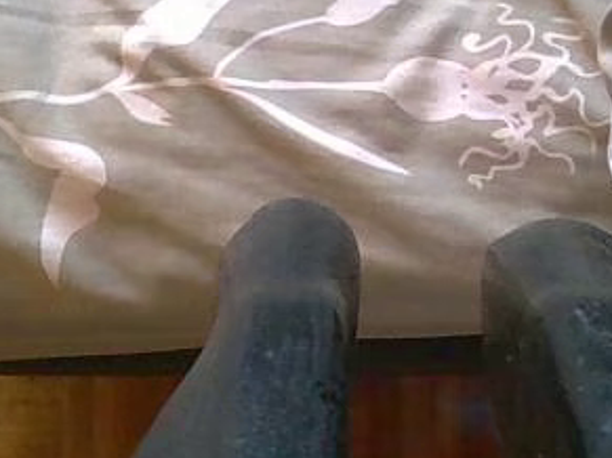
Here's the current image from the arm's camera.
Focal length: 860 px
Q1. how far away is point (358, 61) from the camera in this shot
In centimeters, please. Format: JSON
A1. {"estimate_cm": 27.8}

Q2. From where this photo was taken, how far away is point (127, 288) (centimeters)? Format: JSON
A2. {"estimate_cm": 30.3}

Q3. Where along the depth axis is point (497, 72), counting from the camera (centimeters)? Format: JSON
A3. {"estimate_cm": 27.2}

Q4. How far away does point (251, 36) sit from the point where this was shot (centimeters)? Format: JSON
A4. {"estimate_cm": 28.2}

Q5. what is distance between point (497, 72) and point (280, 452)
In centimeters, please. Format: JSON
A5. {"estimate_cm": 23.0}

